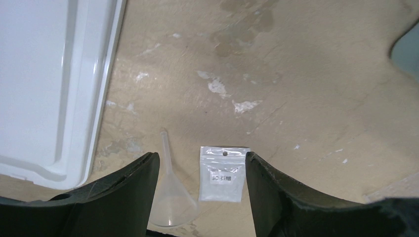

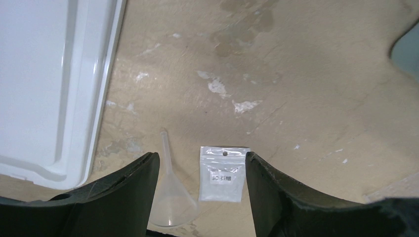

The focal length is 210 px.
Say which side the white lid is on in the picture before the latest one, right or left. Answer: left
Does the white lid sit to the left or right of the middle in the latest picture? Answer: left
